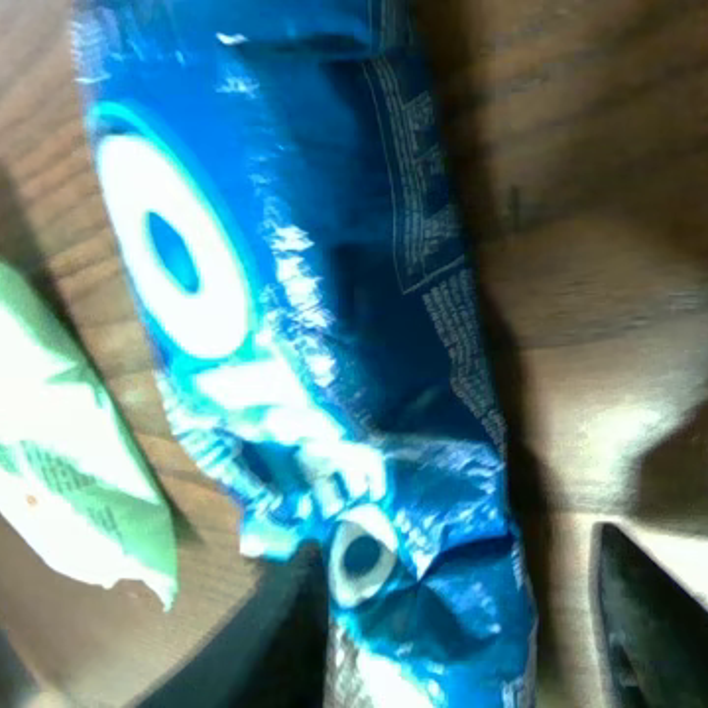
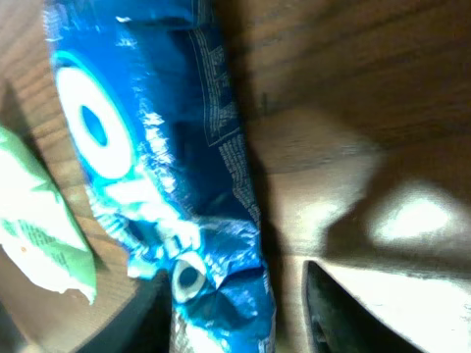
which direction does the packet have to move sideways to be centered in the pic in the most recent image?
right
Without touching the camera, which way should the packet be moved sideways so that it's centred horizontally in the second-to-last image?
right
